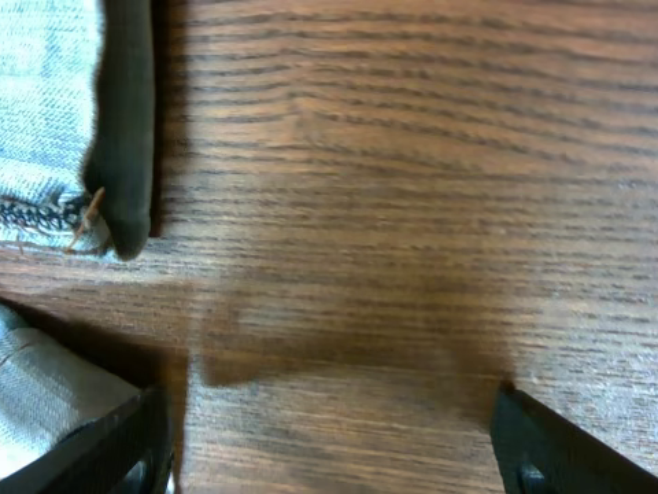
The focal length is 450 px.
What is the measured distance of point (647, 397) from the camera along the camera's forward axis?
0.09 m

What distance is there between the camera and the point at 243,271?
96mm

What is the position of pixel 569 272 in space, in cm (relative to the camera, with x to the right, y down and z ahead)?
(4.7, 0.5, 8.5)

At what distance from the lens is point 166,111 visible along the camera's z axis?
0.288 ft

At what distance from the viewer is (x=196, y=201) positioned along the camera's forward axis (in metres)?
0.09

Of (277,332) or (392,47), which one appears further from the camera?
(277,332)

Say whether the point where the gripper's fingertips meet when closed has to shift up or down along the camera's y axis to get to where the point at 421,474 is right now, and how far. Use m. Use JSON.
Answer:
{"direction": "down", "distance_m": 0.019}

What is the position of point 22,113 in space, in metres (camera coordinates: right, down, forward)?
(-0.055, -0.024, 0.080)

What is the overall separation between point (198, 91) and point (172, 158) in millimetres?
15

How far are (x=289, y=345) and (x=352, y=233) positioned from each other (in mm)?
30

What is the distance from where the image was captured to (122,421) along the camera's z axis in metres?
0.07

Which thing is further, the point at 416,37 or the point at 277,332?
the point at 277,332

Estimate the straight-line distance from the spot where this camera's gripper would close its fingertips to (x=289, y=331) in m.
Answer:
0.02

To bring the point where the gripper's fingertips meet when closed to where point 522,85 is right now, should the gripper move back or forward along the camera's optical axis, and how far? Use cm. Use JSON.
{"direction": "back", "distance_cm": 1.9}

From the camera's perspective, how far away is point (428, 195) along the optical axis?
85 millimetres

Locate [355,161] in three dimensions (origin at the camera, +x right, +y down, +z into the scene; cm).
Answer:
(0.5, -1.6, 8.5)

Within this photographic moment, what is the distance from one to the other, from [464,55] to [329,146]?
1.12 inches

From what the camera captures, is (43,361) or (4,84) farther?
(43,361)

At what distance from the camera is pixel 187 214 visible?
3.69 inches

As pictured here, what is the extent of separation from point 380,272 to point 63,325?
3.06 inches

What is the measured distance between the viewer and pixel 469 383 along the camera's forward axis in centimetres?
9.5

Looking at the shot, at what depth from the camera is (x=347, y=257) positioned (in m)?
0.09

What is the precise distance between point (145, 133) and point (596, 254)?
0.09 m

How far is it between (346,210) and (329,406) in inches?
1.84

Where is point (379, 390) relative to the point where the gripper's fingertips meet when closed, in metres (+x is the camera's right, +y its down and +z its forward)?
(0.008, -0.002, 0.005)
